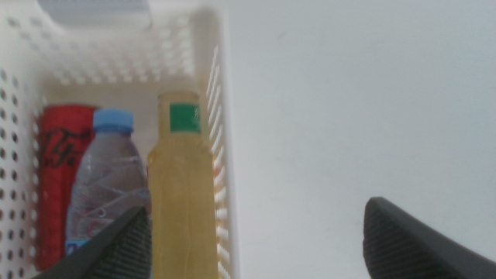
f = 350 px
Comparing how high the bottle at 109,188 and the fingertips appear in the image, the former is higher.
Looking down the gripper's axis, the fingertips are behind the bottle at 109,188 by 0.143 m.
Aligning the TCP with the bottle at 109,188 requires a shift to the left.
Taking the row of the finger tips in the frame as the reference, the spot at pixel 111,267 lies below it.
